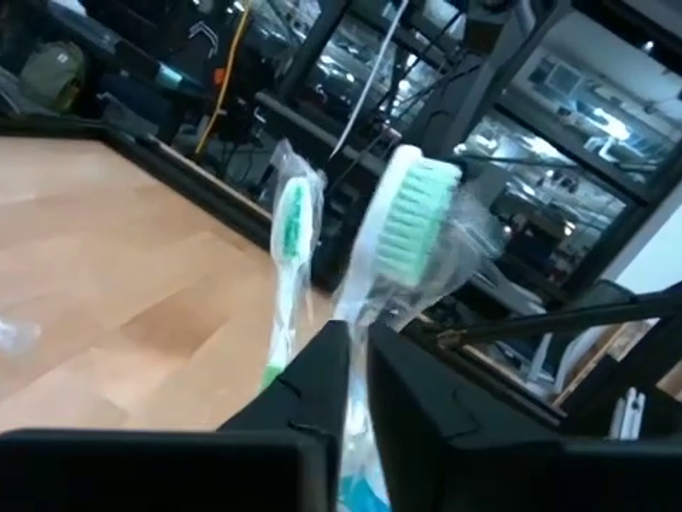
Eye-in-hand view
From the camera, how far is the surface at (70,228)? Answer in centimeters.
About 36 centimetres
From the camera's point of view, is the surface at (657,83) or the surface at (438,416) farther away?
The surface at (657,83)
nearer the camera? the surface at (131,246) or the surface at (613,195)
The surface at (131,246)
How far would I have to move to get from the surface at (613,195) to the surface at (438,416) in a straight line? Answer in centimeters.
About 377 centimetres
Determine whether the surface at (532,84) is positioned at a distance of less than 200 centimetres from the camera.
No
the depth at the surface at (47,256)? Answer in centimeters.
About 31 centimetres
